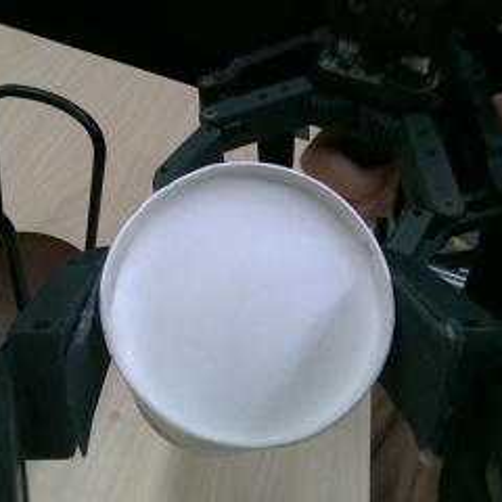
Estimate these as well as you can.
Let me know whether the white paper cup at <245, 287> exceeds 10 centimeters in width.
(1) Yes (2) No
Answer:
(2)
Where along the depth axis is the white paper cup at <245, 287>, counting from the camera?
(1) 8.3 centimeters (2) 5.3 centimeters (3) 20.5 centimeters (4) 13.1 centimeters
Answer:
(1)
